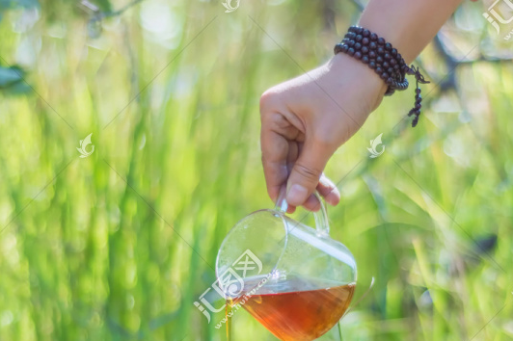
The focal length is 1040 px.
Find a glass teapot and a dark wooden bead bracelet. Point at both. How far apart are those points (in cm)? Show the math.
Glass teapot: pixel (286, 273), depth ~ 77.9 cm
Dark wooden bead bracelet: pixel (383, 63), depth ~ 80.4 cm
Offset in the image plane ~ 18.0 cm
Depth offset = 80.4 - 77.9 = 2.5 cm
Total distance = sqrt(offset in the image plane**2 + depth offset**2) = sqrt(18.0**2 + 2.5**2) = 18.2 cm
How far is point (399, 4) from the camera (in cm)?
81.0
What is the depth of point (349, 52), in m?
0.799
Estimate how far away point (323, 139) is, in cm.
78.4
